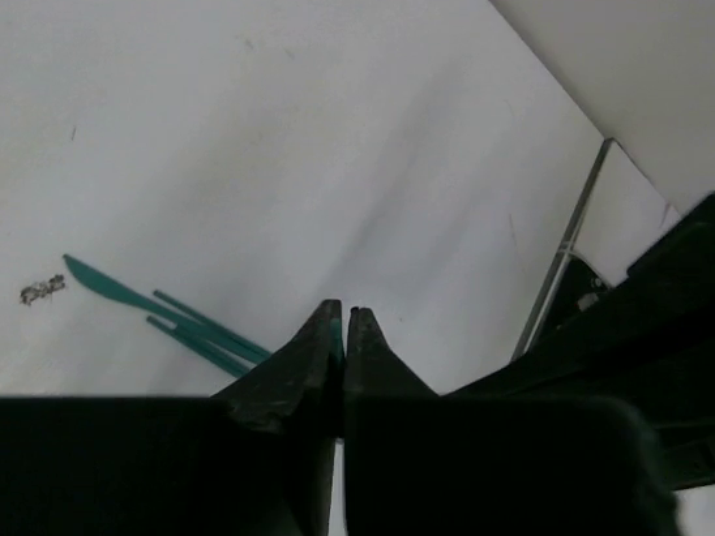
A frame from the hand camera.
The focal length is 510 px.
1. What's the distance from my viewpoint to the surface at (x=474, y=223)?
548 millimetres
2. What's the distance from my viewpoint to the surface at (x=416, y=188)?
517 millimetres
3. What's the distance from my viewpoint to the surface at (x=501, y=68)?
605 millimetres
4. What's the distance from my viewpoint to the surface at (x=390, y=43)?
527 millimetres
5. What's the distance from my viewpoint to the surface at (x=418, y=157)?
524 millimetres
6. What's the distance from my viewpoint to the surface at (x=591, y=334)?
162 millimetres
